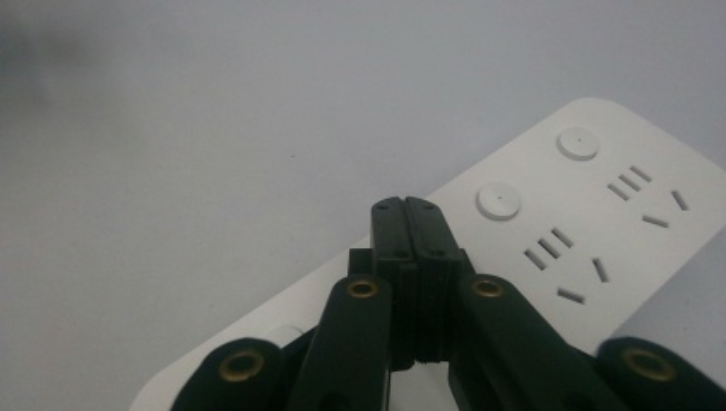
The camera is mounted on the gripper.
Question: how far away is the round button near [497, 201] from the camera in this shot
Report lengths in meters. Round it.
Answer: Around 0.13 meters.

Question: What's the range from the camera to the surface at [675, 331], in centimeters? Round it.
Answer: Its depth is about 13 centimeters.

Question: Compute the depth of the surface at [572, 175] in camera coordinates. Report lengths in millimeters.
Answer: Looks like 131 millimeters.

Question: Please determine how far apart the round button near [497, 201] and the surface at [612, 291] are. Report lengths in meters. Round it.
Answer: Around 0.04 meters.

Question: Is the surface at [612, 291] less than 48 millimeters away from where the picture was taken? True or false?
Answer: False.

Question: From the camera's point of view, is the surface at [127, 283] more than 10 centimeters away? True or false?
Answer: True.

